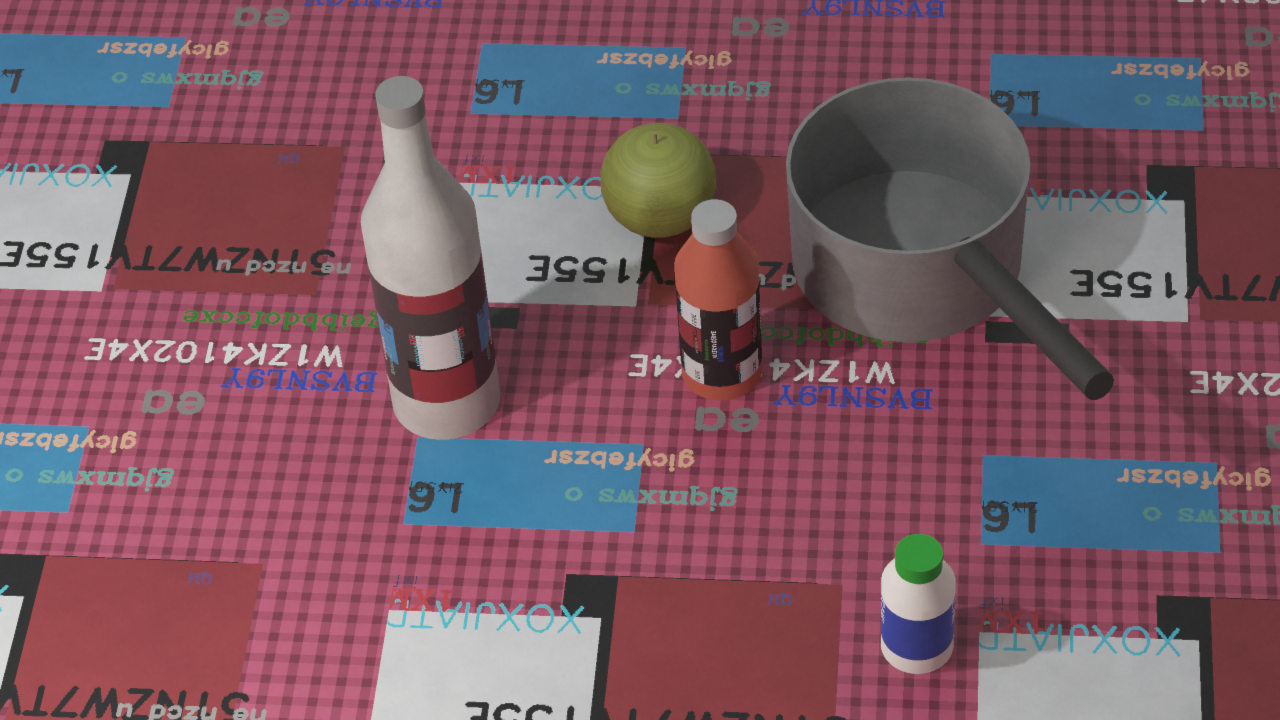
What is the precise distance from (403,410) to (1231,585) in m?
0.574

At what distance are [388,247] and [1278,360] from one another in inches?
24.75

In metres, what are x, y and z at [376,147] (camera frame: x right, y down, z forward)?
(-0.198, -0.159, 2.428)

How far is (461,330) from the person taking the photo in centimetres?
216.4

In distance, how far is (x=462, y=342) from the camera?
7.129 feet

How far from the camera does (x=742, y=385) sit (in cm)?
224.5

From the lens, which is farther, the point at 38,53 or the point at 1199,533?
the point at 38,53

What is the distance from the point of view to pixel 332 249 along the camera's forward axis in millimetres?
2363

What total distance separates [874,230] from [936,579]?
0.383 metres

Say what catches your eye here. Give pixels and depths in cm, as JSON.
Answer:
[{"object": "bottle", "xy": [917, 606], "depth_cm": 204.1}]

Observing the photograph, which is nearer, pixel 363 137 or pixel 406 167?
pixel 406 167

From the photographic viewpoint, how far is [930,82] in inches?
90.88

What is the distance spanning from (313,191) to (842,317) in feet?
1.361

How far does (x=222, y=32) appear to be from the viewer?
2.518 meters

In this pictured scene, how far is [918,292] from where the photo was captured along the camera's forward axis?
7.333ft

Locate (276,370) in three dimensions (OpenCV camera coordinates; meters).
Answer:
(-0.257, 0.007, 2.291)

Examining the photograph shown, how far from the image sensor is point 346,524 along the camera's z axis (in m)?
2.198

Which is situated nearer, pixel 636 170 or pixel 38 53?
pixel 636 170
